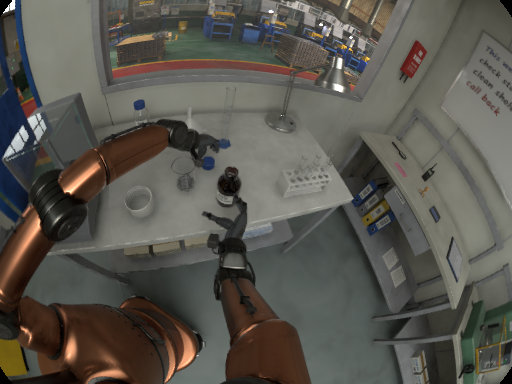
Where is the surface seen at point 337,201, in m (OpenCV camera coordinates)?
(0.327, 0.038, 0.700)

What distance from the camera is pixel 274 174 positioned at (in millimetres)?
703

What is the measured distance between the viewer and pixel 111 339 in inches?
9.12

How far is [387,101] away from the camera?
1.123m

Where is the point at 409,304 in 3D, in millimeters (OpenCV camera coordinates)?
(1622, 1189, 1240)

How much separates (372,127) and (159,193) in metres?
1.677

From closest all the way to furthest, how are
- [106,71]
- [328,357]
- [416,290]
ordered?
[106,71]
[328,357]
[416,290]

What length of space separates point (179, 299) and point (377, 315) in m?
1.666

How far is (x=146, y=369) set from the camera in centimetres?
24.4

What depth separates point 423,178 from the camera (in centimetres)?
107.3

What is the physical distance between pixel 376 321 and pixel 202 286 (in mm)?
1535

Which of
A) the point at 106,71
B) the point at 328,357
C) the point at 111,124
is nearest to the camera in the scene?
the point at 106,71

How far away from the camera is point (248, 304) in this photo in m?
0.186

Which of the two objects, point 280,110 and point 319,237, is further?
point 319,237

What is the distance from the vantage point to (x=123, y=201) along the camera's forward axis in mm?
497

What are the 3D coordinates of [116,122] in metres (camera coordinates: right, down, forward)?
(-0.671, -0.334, 0.681)

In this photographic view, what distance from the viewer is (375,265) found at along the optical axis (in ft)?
4.033

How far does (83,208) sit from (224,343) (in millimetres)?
1191

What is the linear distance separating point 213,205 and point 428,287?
2068mm

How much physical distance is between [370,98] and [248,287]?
1.427 m

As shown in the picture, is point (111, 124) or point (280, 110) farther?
point (280, 110)

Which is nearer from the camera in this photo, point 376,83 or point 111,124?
point 111,124

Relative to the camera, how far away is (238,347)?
0.132 meters
